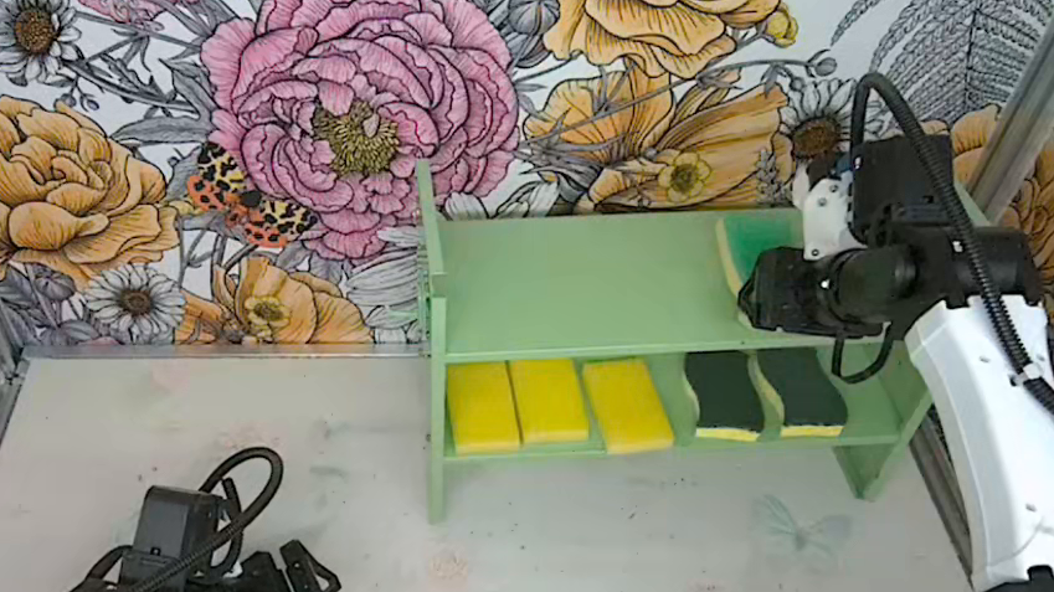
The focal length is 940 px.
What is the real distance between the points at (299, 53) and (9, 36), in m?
0.29
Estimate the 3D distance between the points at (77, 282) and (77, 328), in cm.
7.4
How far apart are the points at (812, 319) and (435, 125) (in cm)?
48.0
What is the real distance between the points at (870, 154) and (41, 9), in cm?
78.5
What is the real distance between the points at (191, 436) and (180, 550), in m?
0.47
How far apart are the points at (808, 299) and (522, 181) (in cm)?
43.7
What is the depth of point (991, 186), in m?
1.07
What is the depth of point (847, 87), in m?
1.01
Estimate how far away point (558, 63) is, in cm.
99.3
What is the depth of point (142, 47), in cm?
97.6
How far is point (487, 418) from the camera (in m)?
0.99
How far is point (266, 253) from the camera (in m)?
1.17
